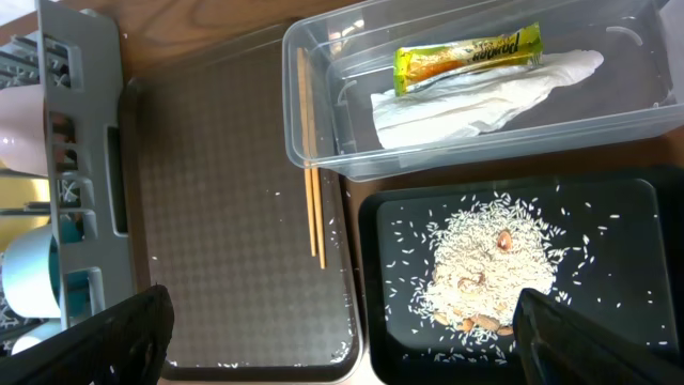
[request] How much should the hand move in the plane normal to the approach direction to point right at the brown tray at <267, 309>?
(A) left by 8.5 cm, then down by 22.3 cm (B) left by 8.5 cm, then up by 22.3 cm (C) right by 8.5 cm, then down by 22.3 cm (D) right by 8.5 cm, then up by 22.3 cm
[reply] A
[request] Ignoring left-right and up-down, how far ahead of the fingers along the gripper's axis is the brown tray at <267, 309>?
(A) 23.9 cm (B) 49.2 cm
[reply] A
